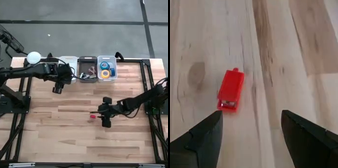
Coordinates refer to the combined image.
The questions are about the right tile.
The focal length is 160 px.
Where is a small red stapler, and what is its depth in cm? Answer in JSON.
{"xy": [230, 91], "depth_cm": 13.0}
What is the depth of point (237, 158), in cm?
13.4
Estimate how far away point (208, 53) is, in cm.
16.8
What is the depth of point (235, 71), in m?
0.14
